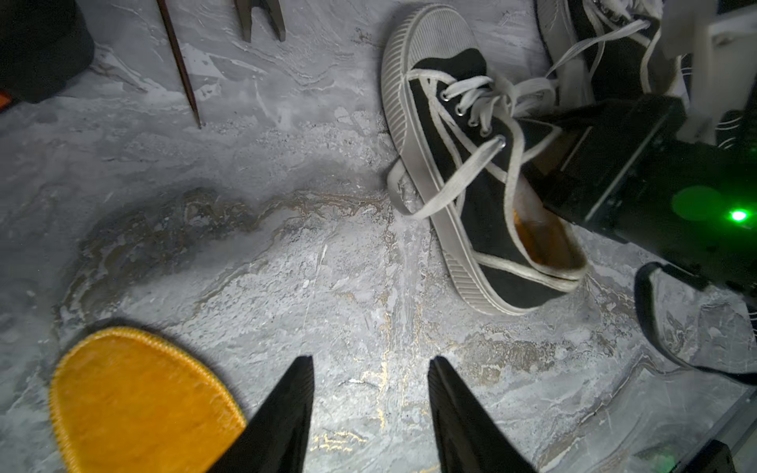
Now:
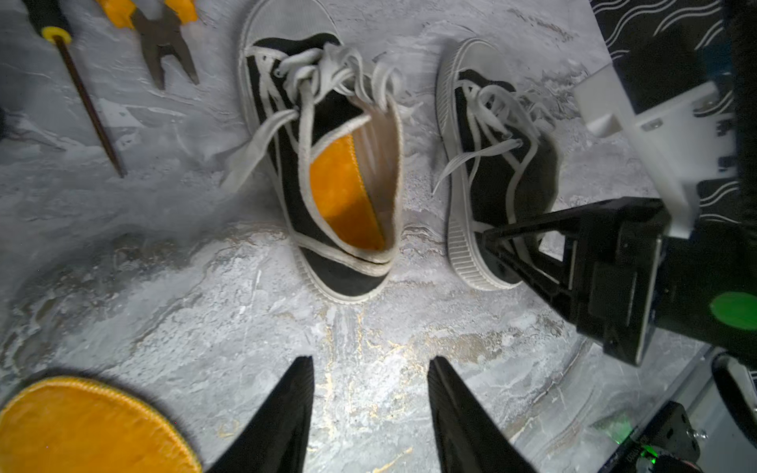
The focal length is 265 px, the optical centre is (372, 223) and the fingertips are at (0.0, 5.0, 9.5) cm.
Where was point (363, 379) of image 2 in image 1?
[418, 374]
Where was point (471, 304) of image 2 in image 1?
[528, 311]
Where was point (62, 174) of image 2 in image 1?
[142, 116]
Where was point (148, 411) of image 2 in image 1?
[209, 376]
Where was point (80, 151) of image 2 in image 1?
[161, 95]
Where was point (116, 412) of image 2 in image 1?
[178, 373]
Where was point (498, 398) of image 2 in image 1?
[547, 413]
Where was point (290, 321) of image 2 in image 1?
[351, 303]
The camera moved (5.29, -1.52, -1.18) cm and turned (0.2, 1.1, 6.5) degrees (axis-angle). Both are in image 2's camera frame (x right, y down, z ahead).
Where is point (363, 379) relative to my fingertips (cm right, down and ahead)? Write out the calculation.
Same point in image 1: (418, 374)
Lens distortion: small
With the camera's turn undone = (418, 374) rotated by (-0.2, -1.1, -6.5) degrees = (430, 369)
Parallax in x = 430 - 363 = 67 px
Pixels from centre = 430 - 372 = 58 px
Depth = (focal length * move right - pixels from centre * move ahead) / parallax = (265 * 5.29 - 58 * (-1.18)) / 67 = (1401.85 - (-68.44)) / 67 = 1470.29 / 67 = 21.9 cm
Right of the camera ≈ -0.7 cm
Down from the camera ≈ 12.1 cm
From the fingertips = (right, down, depth) - fingertips = (-0.7, 12.1, 21.9) - (0.0, 5.0, 9.5) = (-0.7, 7.1, 12.4) cm
Between the fingers? no
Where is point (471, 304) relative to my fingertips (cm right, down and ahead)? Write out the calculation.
Same point in image 1: (528, 311)
Lens distortion: small
With the camera's turn undone = (528, 311) rotated by (-0.2, -1.1, -6.5) degrees = (530, 293)
Parallax in x = 530 - 471 = 59 px
Pixels from centre = 530 - 372 = 158 px
Depth = (focal length * move right - pixels from centre * move ahead) / parallax = (265 * 5.29 - 158 * (-1.18)) / 59 = (1401.85 - (-186.44)) / 59 = 1588.29 / 59 = 26.9 cm
Right of the camera ≈ 10.1 cm
Down from the camera ≈ 7.7 cm
From the fingertips = (right, down, depth) - fingertips = (10.1, 7.7, 26.9) - (0.0, 5.0, 9.5) = (10.1, 2.7, 17.4) cm
Between the fingers? no
